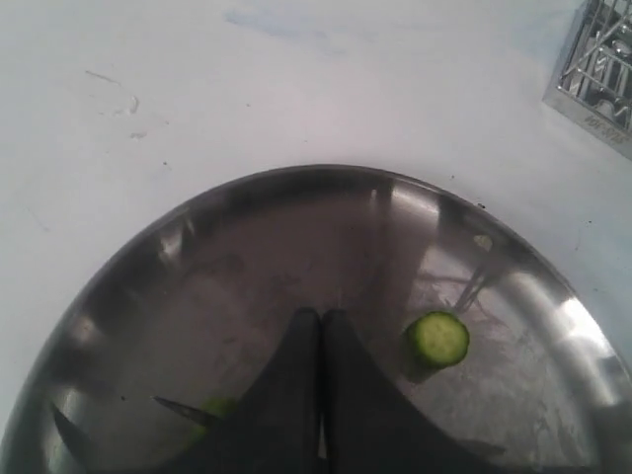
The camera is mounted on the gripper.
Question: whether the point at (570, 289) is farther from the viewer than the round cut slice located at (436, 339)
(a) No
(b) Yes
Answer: (b)

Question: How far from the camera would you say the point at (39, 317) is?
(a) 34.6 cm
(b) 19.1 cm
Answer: (b)

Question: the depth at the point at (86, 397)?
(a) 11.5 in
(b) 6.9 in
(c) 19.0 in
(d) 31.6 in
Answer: (b)

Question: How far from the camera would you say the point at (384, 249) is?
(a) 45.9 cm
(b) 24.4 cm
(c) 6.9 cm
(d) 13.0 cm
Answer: (b)

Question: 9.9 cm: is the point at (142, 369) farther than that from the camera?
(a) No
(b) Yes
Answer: (b)

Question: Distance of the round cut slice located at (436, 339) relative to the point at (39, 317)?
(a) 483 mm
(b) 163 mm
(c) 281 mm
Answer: (b)

